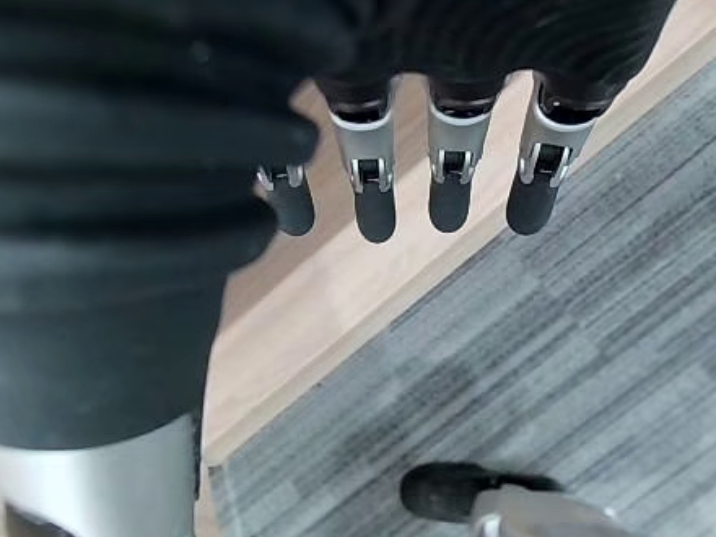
At what distance from the camera does the surface at (658, 371) appear, in mm?
Around 544 mm
closest to cam between the surface at (462, 384) and the surface at (108, 293)?
The surface at (108, 293)
For this image, determine the depth of the surface at (632, 270). Give it in mm.
Around 587 mm
Give the depth of the surface at (386, 12) relative to the camera. Give it in mm.
Around 64 mm
How far away from the viewer does the surface at (396, 391) sit, in mm?
Around 620 mm
Guess how far the surface at (641, 12) is from the lens. Give it in mm.
Around 76 mm
The surface at (396, 391) to the surface at (108, 293), how far, in mm?
Around 596 mm
